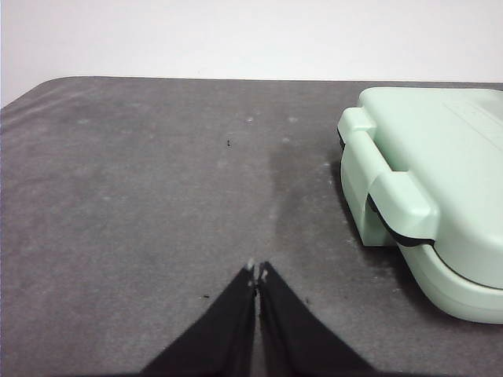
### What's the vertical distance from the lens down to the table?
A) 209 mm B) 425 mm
A)

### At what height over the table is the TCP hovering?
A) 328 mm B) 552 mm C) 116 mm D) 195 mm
C)

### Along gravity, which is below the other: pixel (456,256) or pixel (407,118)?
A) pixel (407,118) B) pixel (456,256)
B)

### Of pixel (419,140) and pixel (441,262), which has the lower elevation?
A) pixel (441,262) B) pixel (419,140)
A)

